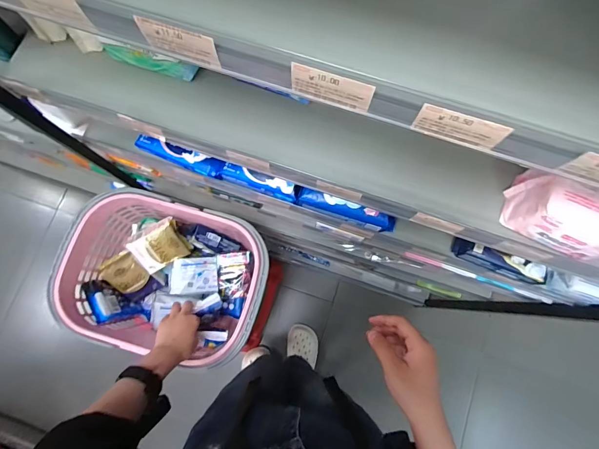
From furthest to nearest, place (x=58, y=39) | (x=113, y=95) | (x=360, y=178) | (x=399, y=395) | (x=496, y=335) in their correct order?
(x=496, y=335), (x=360, y=178), (x=113, y=95), (x=58, y=39), (x=399, y=395)

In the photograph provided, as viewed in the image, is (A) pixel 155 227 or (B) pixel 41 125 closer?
(B) pixel 41 125

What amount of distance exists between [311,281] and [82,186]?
1019 mm

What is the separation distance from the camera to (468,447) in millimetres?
1571

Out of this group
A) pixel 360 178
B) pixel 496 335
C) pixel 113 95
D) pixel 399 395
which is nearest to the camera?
pixel 399 395

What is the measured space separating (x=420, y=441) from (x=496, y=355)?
1.45 metres

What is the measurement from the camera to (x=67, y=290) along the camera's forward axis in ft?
2.37

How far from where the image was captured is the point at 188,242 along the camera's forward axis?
0.82 m

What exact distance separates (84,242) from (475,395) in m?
1.69

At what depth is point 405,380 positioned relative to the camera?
0.41m

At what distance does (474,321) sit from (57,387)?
1.80 meters

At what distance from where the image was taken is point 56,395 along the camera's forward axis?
54.65 inches

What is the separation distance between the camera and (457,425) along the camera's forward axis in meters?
1.64

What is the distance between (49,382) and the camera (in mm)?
1402

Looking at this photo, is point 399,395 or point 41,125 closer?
point 399,395

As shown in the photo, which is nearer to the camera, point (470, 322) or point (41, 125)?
point (41, 125)

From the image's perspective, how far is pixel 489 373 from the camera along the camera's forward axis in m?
1.59

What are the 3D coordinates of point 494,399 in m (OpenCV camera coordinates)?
(0.874, 0.786, 1.578)

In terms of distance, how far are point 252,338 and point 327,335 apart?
0.28 meters

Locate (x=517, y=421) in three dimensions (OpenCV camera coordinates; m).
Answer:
(0.965, 0.872, 1.556)

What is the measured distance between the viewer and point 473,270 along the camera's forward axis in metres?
0.58

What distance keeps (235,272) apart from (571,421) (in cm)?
163.8

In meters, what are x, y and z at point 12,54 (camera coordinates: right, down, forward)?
(-0.376, -0.222, 0.461)
